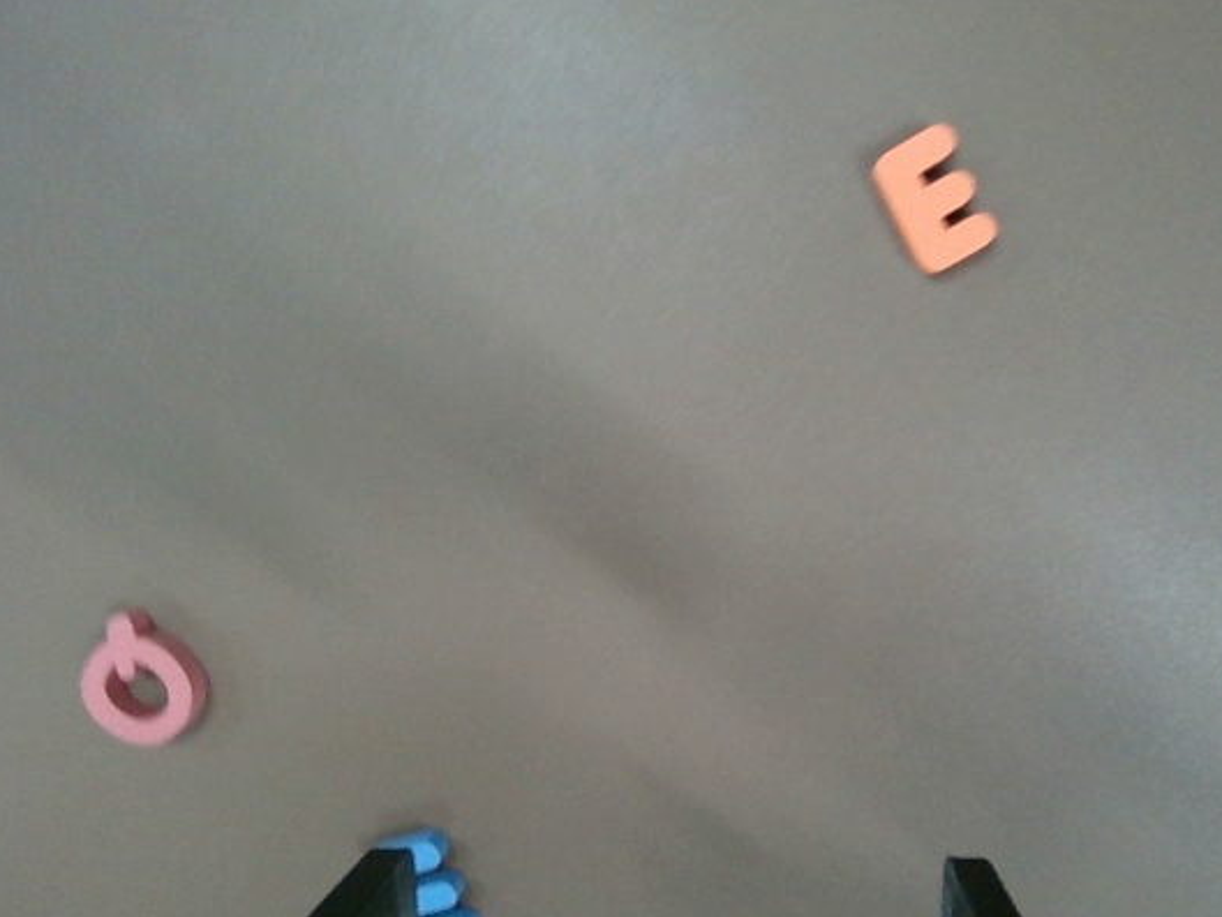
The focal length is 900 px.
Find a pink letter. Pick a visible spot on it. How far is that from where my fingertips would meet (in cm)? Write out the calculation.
Where the fingertips would meet: pixel (681, 897), depth ≈ 16.4 cm
Pink letter: pixel (144, 682), depth ≈ 26.3 cm
Ahead = object depth - fingertip depth = 26.3 - 16.4 = 9.9 cm
Right of the fingertips ≈ -16.5 cm
Down from the fingertips ≈ -2.6 cm
Straight-line distance = sqrt(ahead^2 + right^2 + down^2) = sqrt(9.9^2 + (-16.5)^2 + (-2.6)^2) = 19.4 cm
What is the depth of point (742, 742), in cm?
26.2
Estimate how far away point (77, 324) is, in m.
0.238
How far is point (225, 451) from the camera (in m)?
0.245
